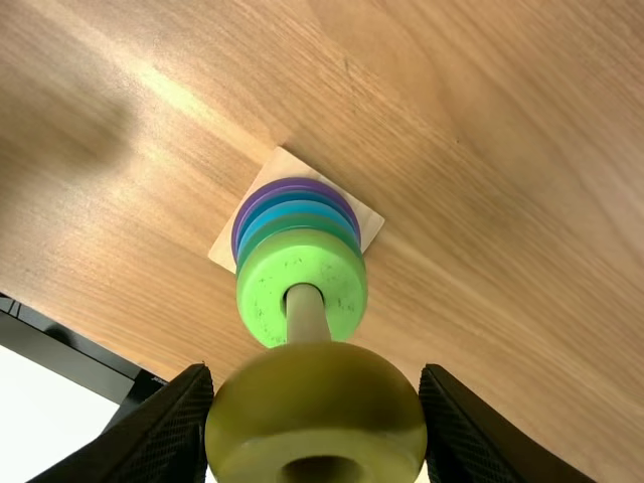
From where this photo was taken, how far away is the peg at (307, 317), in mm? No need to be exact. 134
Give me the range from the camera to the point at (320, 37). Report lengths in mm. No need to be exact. 236
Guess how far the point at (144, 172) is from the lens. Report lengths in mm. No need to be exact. 250
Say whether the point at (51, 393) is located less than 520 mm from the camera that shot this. yes
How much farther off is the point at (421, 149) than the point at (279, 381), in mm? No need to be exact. 177
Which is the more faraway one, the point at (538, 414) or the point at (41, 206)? point at (538, 414)
